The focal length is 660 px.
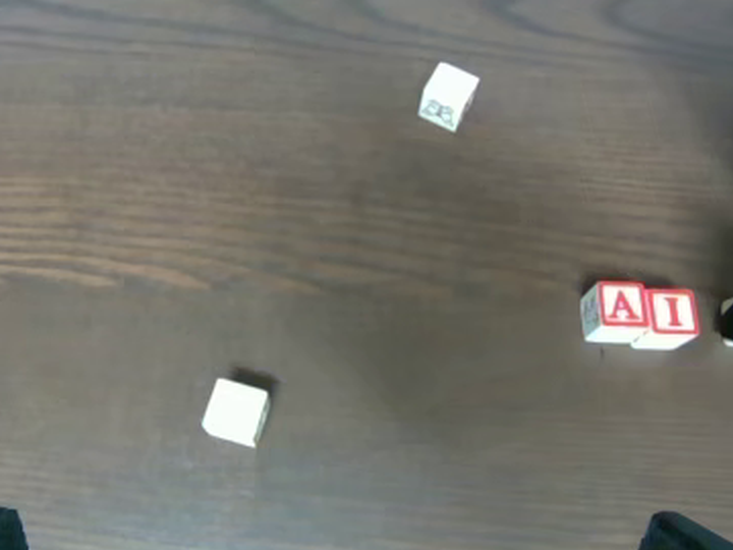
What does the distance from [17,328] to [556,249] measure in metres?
0.363

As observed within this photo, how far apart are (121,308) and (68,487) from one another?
0.116 meters

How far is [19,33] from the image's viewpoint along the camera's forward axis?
508mm

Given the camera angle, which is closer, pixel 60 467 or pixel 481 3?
pixel 60 467

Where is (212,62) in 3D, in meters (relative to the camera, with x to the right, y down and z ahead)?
(-0.118, -0.162, 0.507)

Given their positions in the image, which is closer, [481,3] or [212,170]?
[212,170]

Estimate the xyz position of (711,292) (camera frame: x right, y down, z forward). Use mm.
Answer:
(231, 12, 457)

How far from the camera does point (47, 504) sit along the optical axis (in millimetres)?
375

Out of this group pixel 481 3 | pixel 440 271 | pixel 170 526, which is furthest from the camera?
pixel 481 3

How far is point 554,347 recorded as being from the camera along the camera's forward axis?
43.5 cm

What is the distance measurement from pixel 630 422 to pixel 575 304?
0.270ft

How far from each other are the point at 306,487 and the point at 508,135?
28.8 cm

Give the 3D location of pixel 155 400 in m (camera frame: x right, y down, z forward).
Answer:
(-0.132, 0.078, 0.403)

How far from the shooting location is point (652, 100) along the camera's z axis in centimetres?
51.6

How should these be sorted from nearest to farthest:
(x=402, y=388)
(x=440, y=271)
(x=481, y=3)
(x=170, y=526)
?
(x=170, y=526) → (x=402, y=388) → (x=440, y=271) → (x=481, y=3)

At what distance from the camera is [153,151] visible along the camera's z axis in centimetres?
47.3

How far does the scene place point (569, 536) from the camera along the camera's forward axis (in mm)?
389

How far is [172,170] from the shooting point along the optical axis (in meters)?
0.468

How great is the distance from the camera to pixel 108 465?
0.386m

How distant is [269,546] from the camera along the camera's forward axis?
37.5cm

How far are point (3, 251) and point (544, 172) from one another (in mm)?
381

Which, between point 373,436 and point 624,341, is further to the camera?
point 624,341

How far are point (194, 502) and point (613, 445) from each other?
258mm
